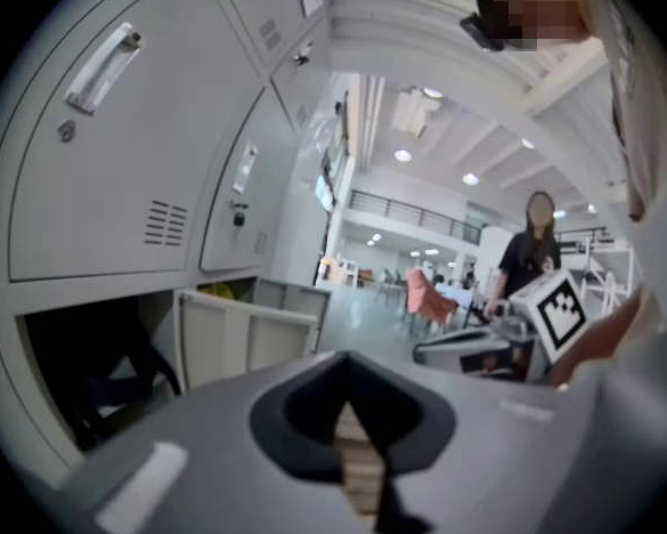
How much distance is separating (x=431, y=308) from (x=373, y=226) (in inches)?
186.05

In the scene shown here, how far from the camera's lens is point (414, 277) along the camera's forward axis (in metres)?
2.262

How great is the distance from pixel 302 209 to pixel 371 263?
6.047 m

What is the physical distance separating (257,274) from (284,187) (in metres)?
0.299

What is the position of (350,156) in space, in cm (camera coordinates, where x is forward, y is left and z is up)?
(564.5, -58.1, 404.3)

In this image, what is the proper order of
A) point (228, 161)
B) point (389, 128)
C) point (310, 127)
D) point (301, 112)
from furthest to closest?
point (389, 128) > point (310, 127) > point (301, 112) > point (228, 161)

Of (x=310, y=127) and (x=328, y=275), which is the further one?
(x=328, y=275)

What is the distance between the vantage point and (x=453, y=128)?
3315 mm

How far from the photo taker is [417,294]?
84.44 inches

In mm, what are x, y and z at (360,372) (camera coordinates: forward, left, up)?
(86, -15, -59)

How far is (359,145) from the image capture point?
5099 mm

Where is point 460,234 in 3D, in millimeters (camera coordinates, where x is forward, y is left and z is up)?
(5976, -5195, 1365)

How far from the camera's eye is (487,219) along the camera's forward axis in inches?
226.44

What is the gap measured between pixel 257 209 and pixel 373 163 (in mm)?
7297

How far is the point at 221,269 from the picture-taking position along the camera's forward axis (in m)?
0.350

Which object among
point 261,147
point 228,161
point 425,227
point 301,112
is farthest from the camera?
point 425,227

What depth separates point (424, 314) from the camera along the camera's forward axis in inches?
81.22

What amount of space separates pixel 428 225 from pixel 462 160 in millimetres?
2730

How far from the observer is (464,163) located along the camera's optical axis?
14.865 feet

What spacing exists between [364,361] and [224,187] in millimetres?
360

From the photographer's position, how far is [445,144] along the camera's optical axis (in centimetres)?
402.6

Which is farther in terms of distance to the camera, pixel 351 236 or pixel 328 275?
pixel 351 236
